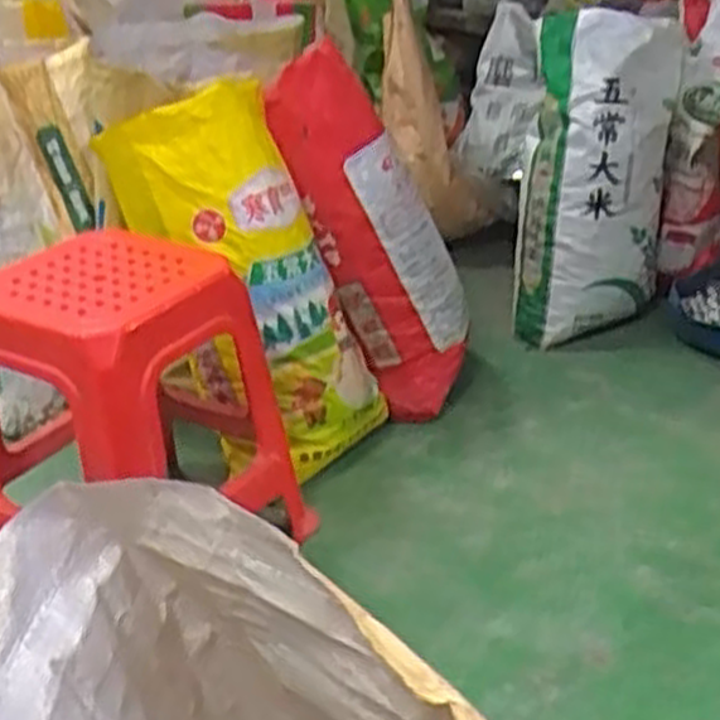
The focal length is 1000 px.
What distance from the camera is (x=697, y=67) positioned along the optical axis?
2278 millimetres

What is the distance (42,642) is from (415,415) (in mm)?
1458

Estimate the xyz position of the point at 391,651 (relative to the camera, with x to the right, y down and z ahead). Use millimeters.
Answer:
(13, 120, 411)

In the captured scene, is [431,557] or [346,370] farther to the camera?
[346,370]

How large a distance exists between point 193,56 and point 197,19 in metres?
0.173

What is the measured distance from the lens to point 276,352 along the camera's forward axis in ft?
5.551

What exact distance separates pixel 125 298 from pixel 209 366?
40.5 centimetres

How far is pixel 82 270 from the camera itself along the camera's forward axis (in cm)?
144.1

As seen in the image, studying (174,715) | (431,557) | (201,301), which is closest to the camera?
(174,715)

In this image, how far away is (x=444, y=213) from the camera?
250.5 cm

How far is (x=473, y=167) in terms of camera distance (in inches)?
109.91

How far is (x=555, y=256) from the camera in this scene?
213.1cm

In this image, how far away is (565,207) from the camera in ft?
7.198

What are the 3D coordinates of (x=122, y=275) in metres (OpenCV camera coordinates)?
(-0.334, -0.119, 1.419)

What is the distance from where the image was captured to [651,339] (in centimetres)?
212.8

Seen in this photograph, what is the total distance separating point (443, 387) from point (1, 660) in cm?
150.5

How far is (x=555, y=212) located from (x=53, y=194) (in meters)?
1.091

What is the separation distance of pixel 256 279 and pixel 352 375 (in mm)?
279

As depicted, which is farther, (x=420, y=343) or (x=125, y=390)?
(x=420, y=343)

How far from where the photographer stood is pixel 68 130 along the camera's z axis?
2187mm

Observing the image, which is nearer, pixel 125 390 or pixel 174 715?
pixel 174 715

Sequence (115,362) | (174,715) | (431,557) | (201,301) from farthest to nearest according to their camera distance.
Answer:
(431,557)
(201,301)
(115,362)
(174,715)

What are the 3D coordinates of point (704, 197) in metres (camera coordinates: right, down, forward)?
(0.745, -0.352, 2.179)
